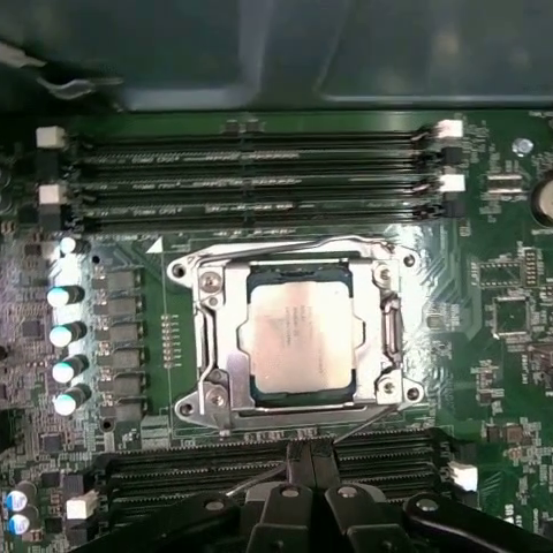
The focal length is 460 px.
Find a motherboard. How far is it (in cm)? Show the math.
Pixel: (161, 298)
Endpoints: (268, 113), (269, 468)
Span in the image = sqrt((269 - 268)^2 + (468 - 113)^2) = 355 px
True span: about 14.5 cm
Distance = focal length * true span / span in the image = 460 * 14.5 / 355 = 18.8 cm
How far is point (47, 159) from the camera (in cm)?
16.3
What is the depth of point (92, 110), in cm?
17.7
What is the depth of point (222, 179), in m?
0.18
